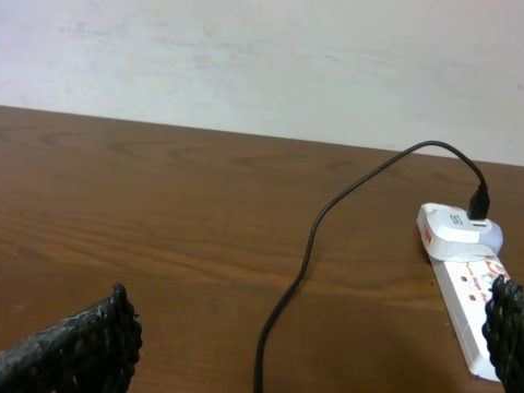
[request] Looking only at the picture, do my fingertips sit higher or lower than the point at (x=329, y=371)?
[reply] higher
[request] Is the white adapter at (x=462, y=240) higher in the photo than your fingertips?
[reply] yes
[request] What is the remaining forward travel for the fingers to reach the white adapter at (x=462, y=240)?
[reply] 20.9 cm
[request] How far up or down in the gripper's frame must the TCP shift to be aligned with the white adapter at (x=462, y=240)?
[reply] 10.3 cm down
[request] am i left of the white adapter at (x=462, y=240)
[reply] yes
